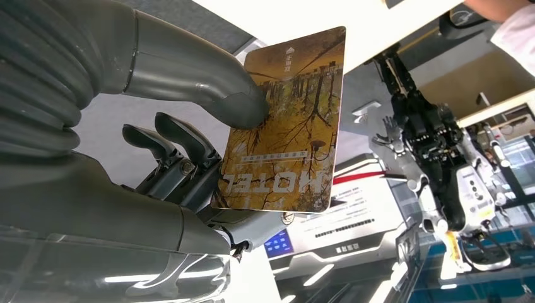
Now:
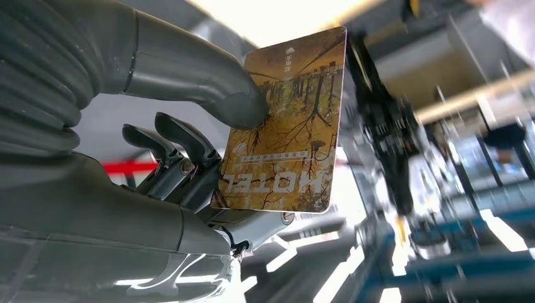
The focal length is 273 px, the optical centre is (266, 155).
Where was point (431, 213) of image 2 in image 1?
[485, 224]
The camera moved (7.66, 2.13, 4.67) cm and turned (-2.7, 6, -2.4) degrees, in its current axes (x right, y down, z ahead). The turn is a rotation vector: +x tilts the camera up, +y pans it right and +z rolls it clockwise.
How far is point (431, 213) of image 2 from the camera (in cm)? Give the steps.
Same point in image 1: (485, 224)
Lens distortion: small
With the camera's turn undone = (485, 224) rotated by (2.7, -6, 2.4) degrees = (437, 214)
Parallax in x = 437 - 431 = 6 px, too small to triangulate
Depth ~ 185.7 cm
